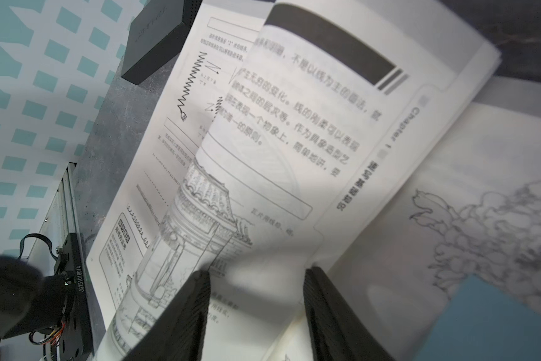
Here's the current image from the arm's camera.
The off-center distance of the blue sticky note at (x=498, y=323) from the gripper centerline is 3.5 inches to the right.
